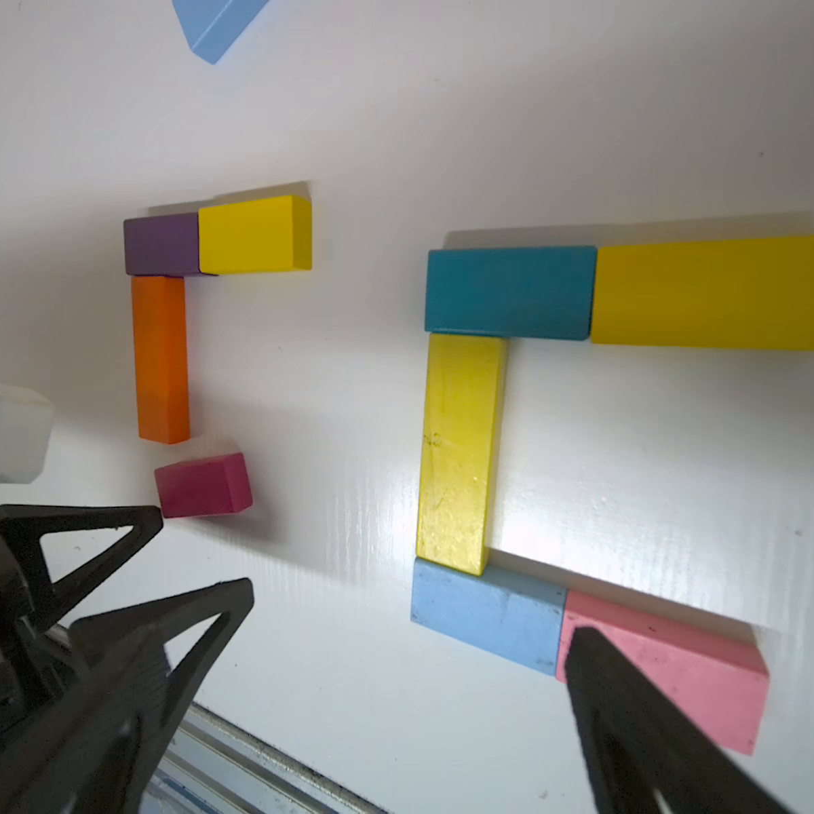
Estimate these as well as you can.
Q: As the gripper's camera sees it, which way, up or down, to aim at the yellow block @ (731, 292)?
A: Up
Q: Tell the distance of the fingers tips to the pink block @ (202, 487). [cm]
A: 17.8 cm
Q: Is my end effector aligned on the light blue block @ (500, 612) inside 3.7 cm? Return a boolean.
A: False
Q: I need to center on the yellow block @ (731, 292). Shift left or right?
A: Right
